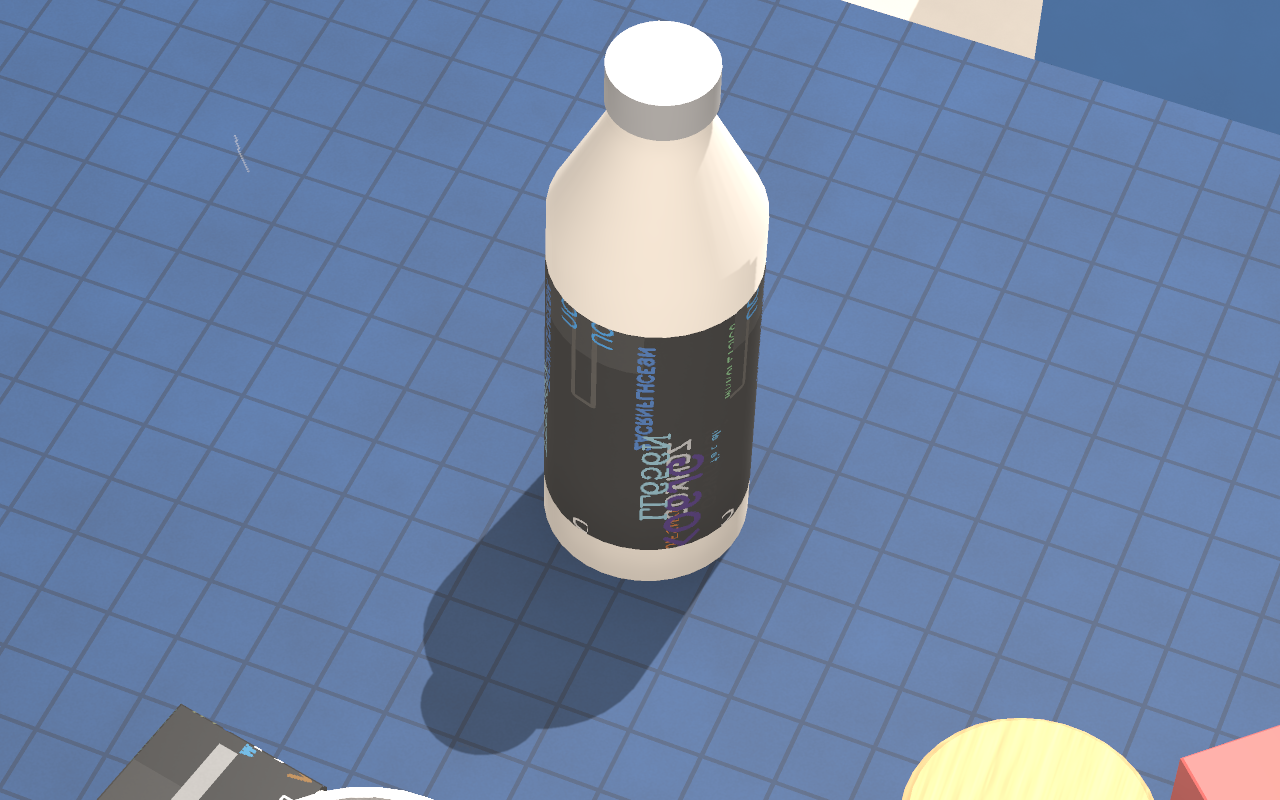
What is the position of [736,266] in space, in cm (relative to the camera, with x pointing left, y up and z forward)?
(-2.5, 3.5, 100.1)

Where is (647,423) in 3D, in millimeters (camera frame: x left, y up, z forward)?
(-2, -6, 1038)

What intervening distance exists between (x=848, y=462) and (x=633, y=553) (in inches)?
3.08

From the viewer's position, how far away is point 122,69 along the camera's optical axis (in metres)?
1.216

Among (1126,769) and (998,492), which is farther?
(998,492)

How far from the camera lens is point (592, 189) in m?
0.992

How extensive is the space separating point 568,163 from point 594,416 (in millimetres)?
76

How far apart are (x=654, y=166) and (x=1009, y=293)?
0.217 metres

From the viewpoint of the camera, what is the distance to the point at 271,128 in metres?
1.202

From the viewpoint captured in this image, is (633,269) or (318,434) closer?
(633,269)

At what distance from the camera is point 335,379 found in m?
1.139

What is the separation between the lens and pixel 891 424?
1.133 m

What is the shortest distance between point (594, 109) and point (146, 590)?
0.228m

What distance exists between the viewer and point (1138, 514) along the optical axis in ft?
3.655

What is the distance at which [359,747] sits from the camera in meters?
1.057

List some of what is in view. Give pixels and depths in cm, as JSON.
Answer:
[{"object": "bottle", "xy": [653, 317], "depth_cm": 100.3}]

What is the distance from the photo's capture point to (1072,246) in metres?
1.179

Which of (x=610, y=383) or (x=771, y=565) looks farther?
(x=771, y=565)
